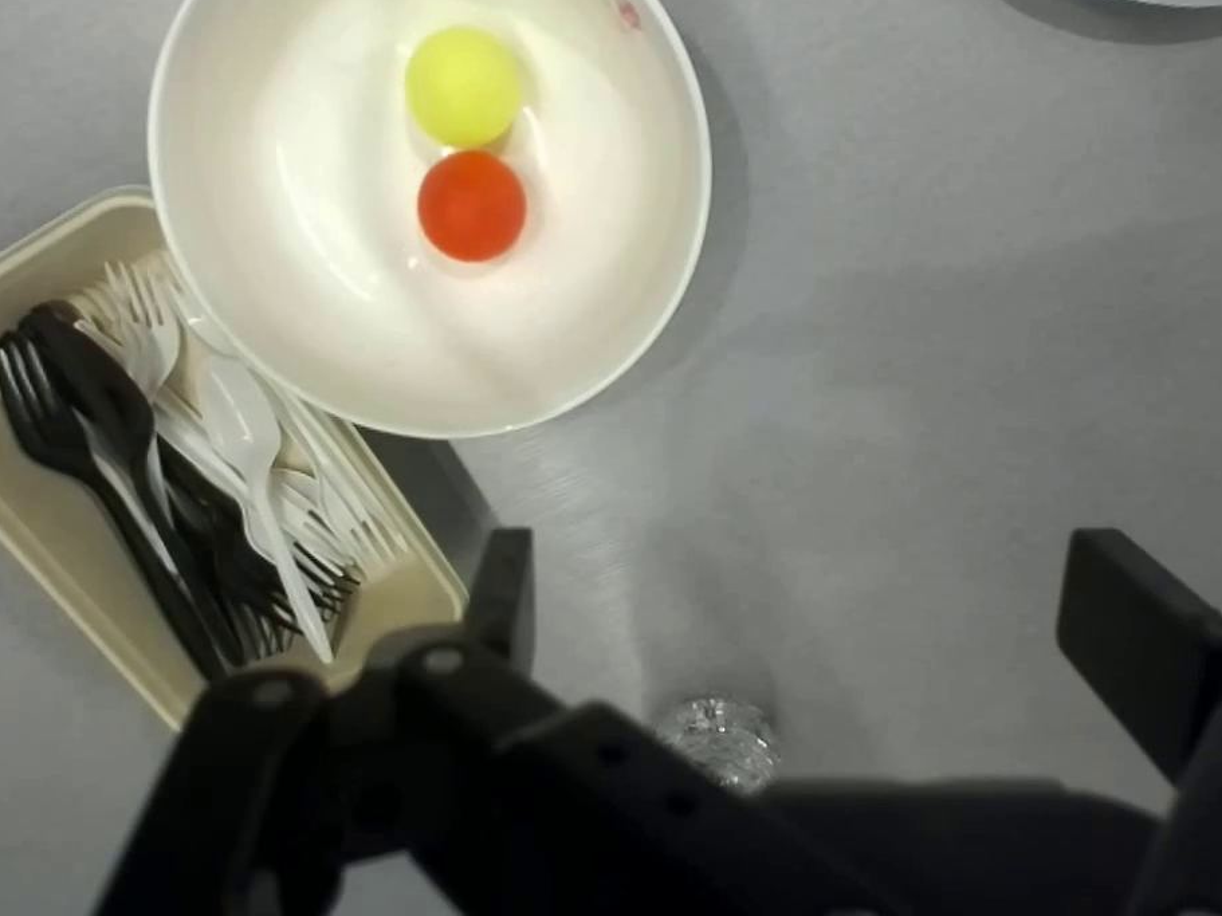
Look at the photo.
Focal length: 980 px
Question: Is the white bowl located at (433, 348) down or up from the red ball located at (470, 189) as it appears in the image?
Answer: down

Question: Does the yellow ball located at (464, 73) measure narrower than 5 cm?
Answer: yes

Question: Is the gripper opening of 2 cm too narrow to fit around the red ball located at (470, 189)?
Answer: yes

Question: Please state whether the white bowl located at (433, 348) is down or up from the yellow ball located at (464, 73) in the image frame.
Answer: down

